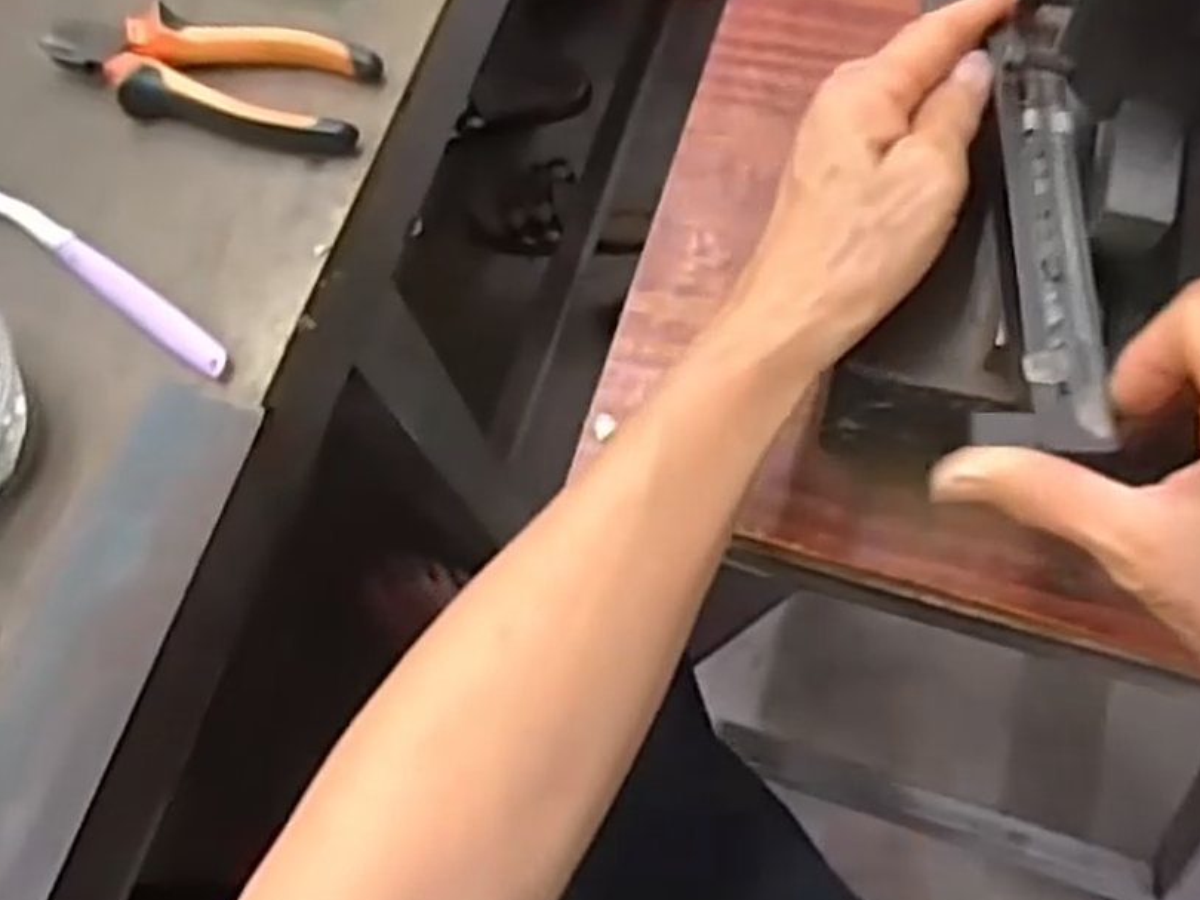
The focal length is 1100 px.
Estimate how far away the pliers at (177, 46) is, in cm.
49.4
